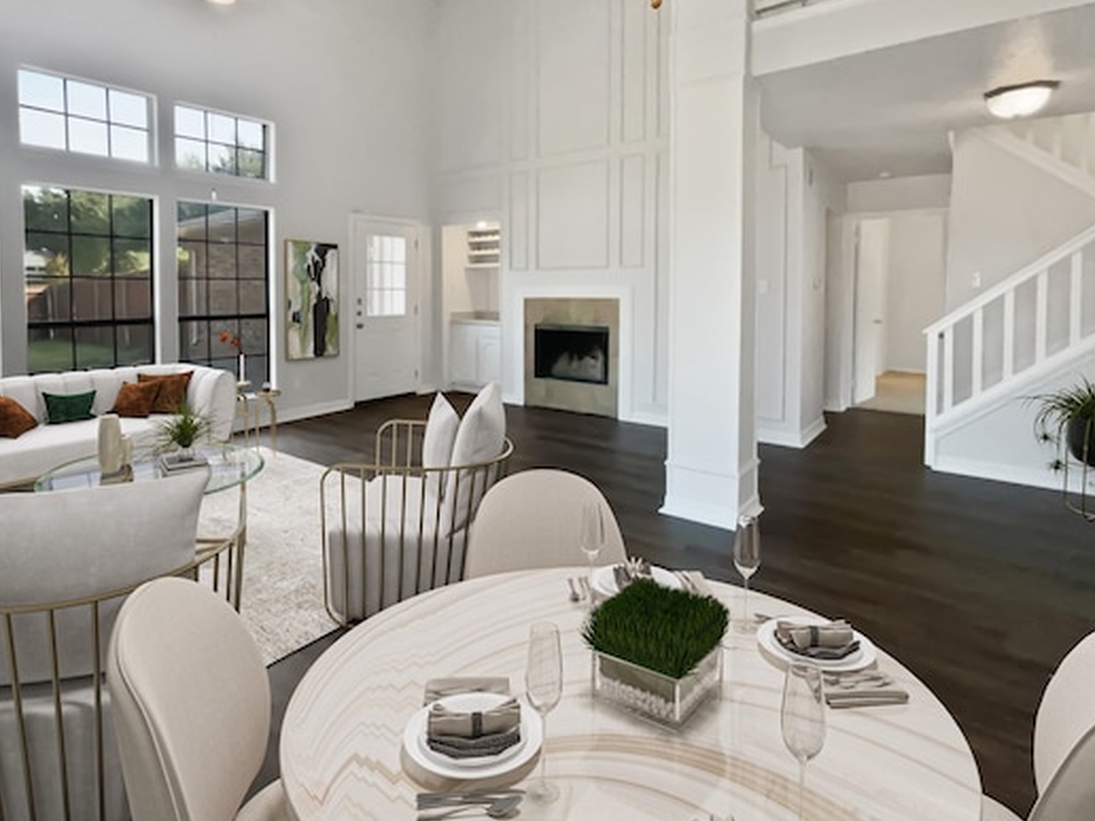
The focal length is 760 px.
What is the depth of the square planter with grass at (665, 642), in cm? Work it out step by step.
Opposite edges: (654, 578), (654, 720)
Real size ≈ 22.1 cm
Size in pixels = 720 − 578 = 142 px
Distance = focal length × real size ÷ size in pixels = 760 × 22.1 ÷ 142 = 118.3 cm
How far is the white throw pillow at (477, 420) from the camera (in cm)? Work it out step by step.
Opposite edges: (495, 382), (474, 465)
Real size ≈ 34.2 cm
Size in pixels = √((495 − 474)² + (465 − 382)²) = 86 px
Distance = focal length × real size ÷ size in pixels = 760 × 34.2 ÷ 86 = 302.2 cm
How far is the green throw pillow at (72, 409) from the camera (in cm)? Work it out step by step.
Opposite edges: (43, 403), (94, 401)
Real size ≈ 36.3 cm
Size in pixels = √((94 − 43)² + (403 − 401)²) = 51 px
Distance = focal length × real size ÷ size in pixels = 760 × 36.3 ÷ 51 = 540.9 cm
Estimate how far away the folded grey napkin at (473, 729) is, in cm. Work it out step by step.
Opposite edges: (425, 732), (520, 728)
Real size ≈ 13.6 cm
Size in pixels = √((520 − 425)² + (732 − 728)²) = 95 px
Distance = focal length × real size ÷ size in pixels = 760 × 13.6 ÷ 95 = 108.8 cm
